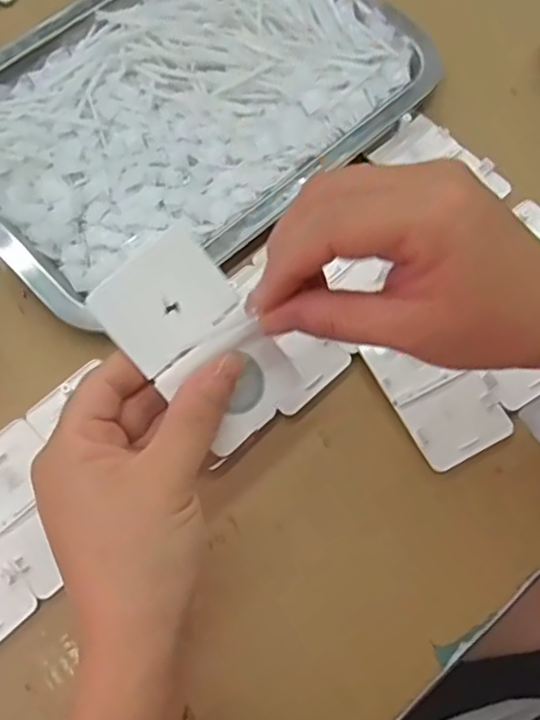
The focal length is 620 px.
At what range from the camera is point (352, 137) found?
403mm

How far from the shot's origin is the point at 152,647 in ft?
0.679

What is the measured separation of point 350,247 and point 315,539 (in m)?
0.176

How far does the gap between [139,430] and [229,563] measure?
0.335ft

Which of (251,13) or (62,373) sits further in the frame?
(251,13)

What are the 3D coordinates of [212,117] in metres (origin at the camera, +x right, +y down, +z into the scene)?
(-0.038, -0.155, 0.410)

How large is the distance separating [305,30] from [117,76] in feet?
0.435

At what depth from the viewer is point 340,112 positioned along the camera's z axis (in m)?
0.416

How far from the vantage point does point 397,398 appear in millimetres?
344

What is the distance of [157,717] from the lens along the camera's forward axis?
0.207 metres

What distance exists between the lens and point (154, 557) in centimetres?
21.1

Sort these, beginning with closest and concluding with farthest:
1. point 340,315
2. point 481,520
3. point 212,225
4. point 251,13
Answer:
point 340,315 < point 481,520 < point 212,225 < point 251,13

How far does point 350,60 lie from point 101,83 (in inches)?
6.54

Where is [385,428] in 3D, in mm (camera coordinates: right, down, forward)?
(64, 39, 345)

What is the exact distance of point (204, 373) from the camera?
0.789 ft

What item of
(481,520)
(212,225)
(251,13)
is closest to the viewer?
(481,520)

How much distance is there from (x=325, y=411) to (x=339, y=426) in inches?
0.44

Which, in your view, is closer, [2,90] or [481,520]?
[481,520]

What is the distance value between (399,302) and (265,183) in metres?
0.196

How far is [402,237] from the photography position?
0.208 m

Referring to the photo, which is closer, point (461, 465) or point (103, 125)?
point (461, 465)

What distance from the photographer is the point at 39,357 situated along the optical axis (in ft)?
1.147

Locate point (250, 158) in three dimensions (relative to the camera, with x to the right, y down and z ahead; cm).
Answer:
(-1.3, -12.6, 40.1)
